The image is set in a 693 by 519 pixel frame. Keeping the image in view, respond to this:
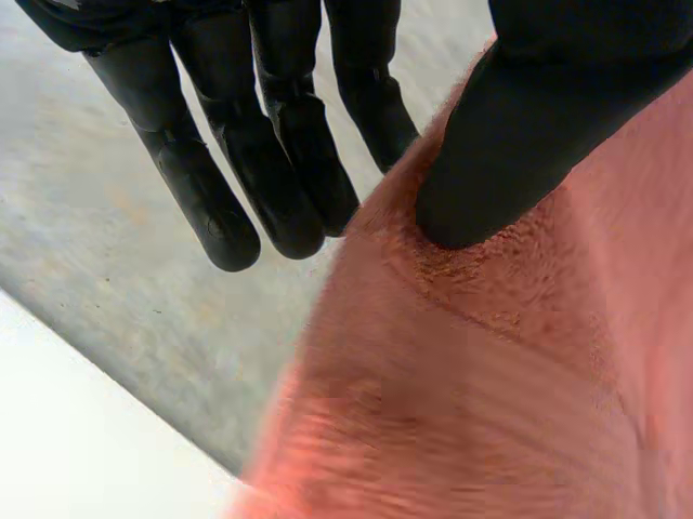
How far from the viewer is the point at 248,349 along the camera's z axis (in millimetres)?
685

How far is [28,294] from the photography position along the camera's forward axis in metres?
0.64

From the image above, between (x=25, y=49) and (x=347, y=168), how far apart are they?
516 millimetres

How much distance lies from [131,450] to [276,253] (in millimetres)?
371

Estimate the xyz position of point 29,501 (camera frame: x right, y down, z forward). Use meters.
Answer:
(-0.465, 0.349, 0.618)

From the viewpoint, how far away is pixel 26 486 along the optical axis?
61.9 cm

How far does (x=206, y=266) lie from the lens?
67.4 cm

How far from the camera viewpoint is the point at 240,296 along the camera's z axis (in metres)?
0.68

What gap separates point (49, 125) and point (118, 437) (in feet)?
1.60

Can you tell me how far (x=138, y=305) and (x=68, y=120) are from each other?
30.2cm

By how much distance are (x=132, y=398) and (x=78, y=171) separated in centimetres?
36.1

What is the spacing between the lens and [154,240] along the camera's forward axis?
2.176ft

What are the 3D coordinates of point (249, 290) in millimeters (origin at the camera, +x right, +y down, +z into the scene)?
(-157, 44, 682)

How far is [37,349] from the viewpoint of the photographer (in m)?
0.63

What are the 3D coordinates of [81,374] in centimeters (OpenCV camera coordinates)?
(-40.2, 16.9, 63.7)

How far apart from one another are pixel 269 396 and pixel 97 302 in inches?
12.02

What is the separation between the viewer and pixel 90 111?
648mm

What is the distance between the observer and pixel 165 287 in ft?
2.19
